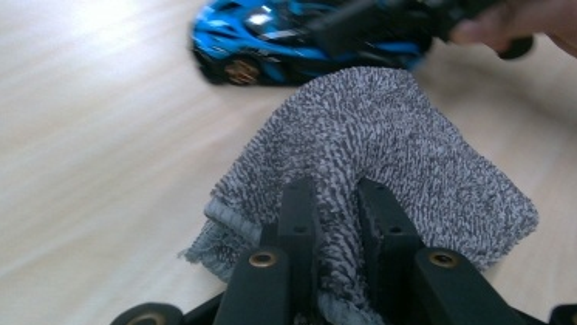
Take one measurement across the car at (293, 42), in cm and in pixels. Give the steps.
Actual size ~ 14.6 cm
Edges: (191, 42), (430, 42)
Size in the image = 430 - 191 = 239 px
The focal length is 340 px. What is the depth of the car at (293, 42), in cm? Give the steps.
Distance = focal length * actual size / size in the image = 340 * 14.6 / 239 = 20.8 cm
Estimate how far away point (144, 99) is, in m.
0.193
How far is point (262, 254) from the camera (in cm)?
6.9
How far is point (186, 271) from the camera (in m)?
0.152
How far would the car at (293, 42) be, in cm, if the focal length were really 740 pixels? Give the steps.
Distance = focal length * actual size / size in the image = 740 * 14.6 / 239 = 45.2 cm
